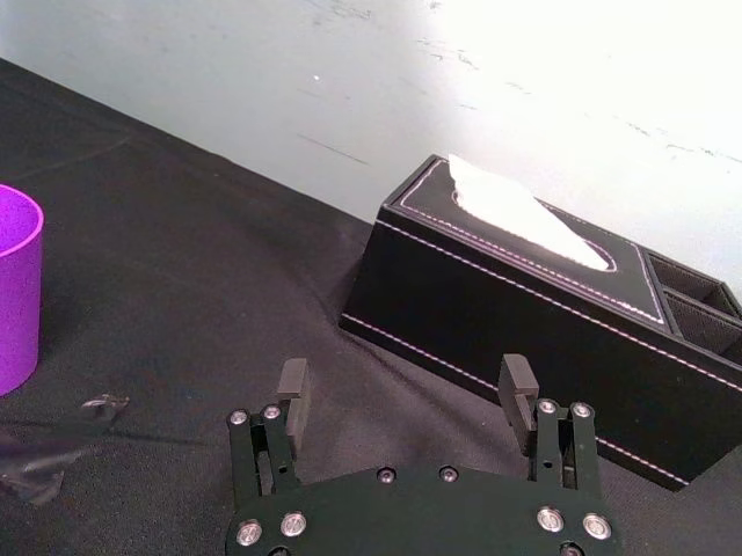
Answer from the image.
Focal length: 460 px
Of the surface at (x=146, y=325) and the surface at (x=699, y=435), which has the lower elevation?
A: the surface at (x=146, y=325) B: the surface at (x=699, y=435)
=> A: the surface at (x=146, y=325)
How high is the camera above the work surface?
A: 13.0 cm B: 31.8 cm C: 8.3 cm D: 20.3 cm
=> D: 20.3 cm
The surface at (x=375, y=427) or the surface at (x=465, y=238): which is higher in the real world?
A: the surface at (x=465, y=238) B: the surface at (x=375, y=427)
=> A: the surface at (x=465, y=238)
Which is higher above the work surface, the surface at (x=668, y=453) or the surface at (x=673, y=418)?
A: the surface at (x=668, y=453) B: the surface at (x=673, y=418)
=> B: the surface at (x=673, y=418)
